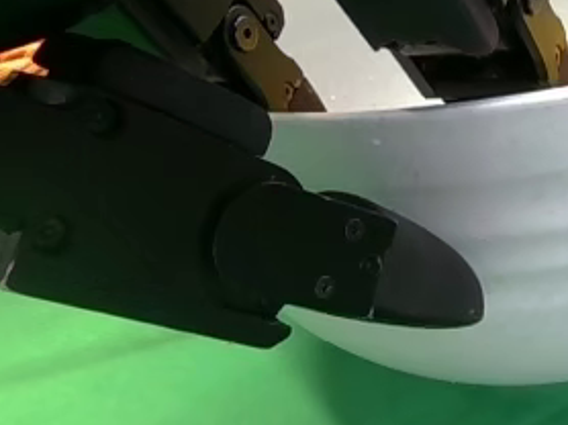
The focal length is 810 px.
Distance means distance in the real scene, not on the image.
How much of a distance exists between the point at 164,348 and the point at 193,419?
3.9cm

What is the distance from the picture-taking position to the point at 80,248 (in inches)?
3.98

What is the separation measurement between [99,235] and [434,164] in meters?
0.064

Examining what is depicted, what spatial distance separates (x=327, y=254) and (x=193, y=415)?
4.75 inches

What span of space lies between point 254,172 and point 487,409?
11.1 cm

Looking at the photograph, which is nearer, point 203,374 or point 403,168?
point 403,168

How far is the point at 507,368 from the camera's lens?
0.177 m

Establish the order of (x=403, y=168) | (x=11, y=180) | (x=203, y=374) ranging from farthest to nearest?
(x=203, y=374), (x=403, y=168), (x=11, y=180)

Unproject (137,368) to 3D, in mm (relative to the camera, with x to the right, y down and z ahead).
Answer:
(-41, 45, 254)

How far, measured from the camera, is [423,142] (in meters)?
0.140

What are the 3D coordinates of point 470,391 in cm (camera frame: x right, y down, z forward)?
(4.7, 4.5, 20.4)

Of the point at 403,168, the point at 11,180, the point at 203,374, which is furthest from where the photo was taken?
the point at 203,374

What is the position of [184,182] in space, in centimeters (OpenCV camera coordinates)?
(-1.2, -0.4, 10.8)

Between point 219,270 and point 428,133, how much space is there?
0.158ft

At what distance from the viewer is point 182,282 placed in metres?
0.110

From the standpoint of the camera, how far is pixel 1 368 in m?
0.273

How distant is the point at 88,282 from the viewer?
10.3 centimetres

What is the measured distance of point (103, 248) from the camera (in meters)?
0.103

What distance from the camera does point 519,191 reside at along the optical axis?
5.52 inches

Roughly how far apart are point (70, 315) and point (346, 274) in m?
0.189

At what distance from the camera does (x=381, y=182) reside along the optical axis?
0.489ft

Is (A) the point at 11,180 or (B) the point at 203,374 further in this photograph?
(B) the point at 203,374

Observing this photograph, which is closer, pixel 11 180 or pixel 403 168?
pixel 11 180
